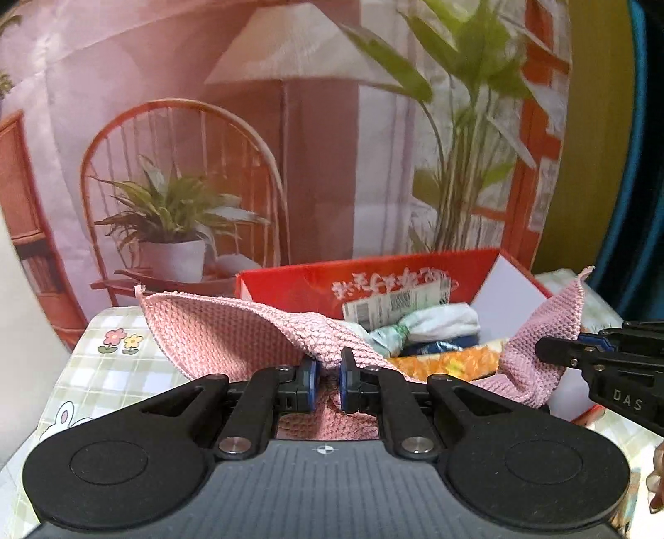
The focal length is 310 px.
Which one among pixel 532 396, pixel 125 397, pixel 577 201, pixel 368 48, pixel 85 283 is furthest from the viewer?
pixel 85 283

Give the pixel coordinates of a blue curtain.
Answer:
[648, 207]

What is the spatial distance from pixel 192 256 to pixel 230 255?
74 mm

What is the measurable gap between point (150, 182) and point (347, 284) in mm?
392

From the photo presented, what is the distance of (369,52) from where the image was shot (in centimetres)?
35.4

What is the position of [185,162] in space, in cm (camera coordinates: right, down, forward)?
(-22.9, -19.2, 44.0)

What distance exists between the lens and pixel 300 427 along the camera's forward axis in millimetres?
136

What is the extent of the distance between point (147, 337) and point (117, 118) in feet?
1.207

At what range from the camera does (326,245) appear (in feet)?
1.774

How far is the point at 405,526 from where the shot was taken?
37 mm

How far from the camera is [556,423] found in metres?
0.055

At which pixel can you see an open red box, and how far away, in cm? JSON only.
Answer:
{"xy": [291, 286], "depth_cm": 31.1}

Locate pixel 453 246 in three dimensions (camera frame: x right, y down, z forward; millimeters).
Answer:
(236, -62, 536)

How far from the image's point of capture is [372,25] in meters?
0.328

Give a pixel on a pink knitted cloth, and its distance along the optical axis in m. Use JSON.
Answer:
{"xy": [233, 332], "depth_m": 0.141}

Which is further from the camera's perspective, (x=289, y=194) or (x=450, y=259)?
(x=289, y=194)

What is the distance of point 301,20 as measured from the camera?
0.322 meters

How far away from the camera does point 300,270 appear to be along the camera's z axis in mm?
304

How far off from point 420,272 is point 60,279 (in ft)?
2.564
